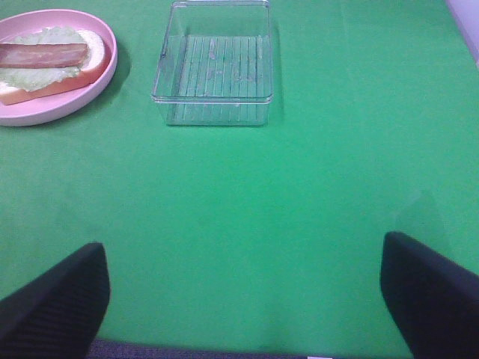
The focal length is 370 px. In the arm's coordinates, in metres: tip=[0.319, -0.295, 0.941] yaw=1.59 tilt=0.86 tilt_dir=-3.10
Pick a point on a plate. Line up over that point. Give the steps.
Plate: at (42, 110)
Spot straight below the gripper: (238, 330)
Offset right in the image ≈ -0.219 m
Offset up in the image ≈ 0.229 m
Image right, in the arm's axes = (cos(yaw), sin(yaw)) = (cos(1.59), sin(1.59)) = (-0.019, 1.000)
Image up, in the arm's axes = (-sin(yaw), cos(yaw)) = (-1.000, -0.019)
Move = offset right * image right + offset up * image up = -0.219 * (-0.019, 1.000) + 0.229 * (-1.000, -0.019) = (-0.225, -0.223) m
New position = tip + move = (0.319, -0.295) + (-0.225, -0.223) = (0.094, -0.518) m
Length of the move = sqrt((-0.225)^2 + (-0.223)^2) = 0.317 m
Lined up already (within 0.02 m)? 0.317 >= 0.02, so no
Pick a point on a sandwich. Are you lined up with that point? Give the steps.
Sandwich: at (57, 60)
Spot straight below the gripper: (238, 330)
Offset right in the image ≈ -0.223 m
Offset up in the image ≈ 0.311 m
Image right, in the arm's axes = (cos(yaw), sin(yaw)) = (cos(1.59), sin(1.59)) = (-0.019, 1.000)
Image up, in the arm's axes = (-sin(yaw), cos(yaw)) = (-1.000, -0.019)
Move = offset right * image right + offset up * image up = -0.223 * (-0.019, 1.000) + 0.311 * (-1.000, -0.019) = (-0.307, -0.229) m
New position = tip + move = (0.319, -0.295) + (-0.307, -0.229) = (0.012, -0.524) m
Length of the move = sqrt((-0.307)^2 + (-0.229)^2) = 0.383 m
Lined up (within 0.02 m)? 0.383 >= 0.02, so no
